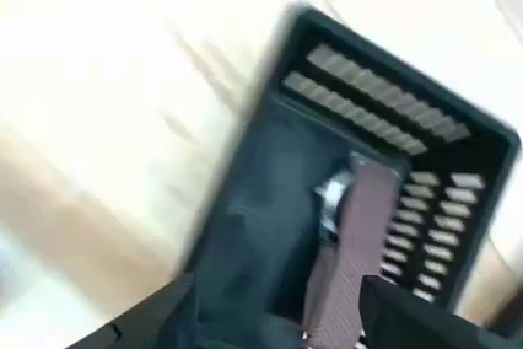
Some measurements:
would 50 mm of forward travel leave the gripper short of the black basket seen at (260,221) yes
